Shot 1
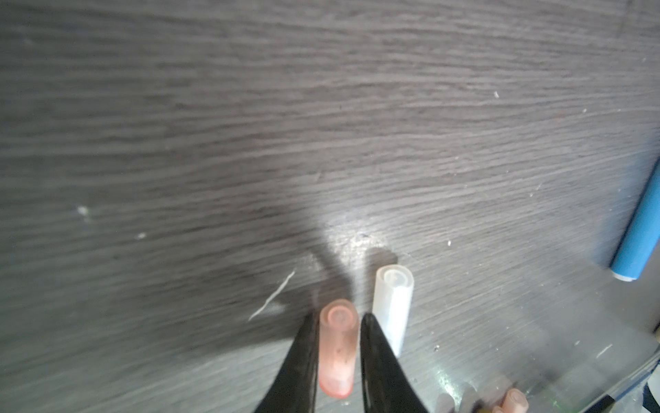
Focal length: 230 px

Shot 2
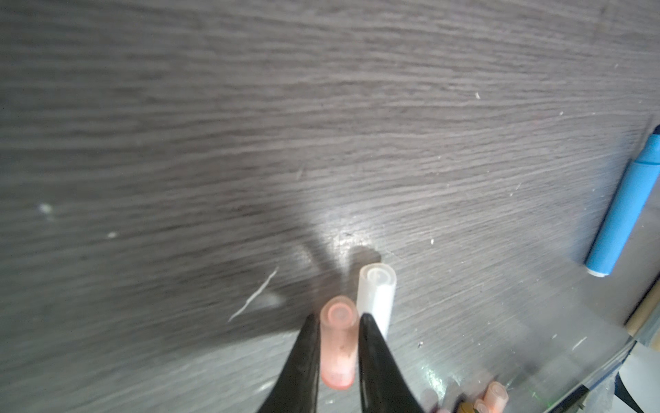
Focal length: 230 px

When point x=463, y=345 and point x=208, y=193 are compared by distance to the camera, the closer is point x=208, y=193.
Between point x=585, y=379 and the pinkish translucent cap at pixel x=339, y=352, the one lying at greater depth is point x=585, y=379.
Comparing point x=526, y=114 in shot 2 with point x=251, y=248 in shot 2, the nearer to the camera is point x=251, y=248 in shot 2.
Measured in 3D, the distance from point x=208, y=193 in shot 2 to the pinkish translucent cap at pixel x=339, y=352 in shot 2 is 2.9 inches.
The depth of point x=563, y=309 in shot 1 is 7.8 inches.
